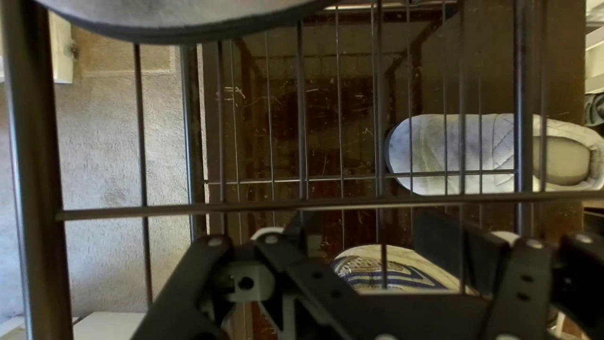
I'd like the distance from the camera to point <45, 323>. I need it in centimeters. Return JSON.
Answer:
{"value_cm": 12.2}
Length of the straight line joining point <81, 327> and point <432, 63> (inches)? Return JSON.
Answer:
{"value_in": 52.9}
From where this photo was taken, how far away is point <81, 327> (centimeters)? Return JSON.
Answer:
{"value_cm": 116.9}
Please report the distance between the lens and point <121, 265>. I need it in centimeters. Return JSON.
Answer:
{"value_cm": 123.8}
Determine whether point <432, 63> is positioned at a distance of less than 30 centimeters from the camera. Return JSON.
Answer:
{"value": false}
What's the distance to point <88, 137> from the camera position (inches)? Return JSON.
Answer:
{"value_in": 47.8}
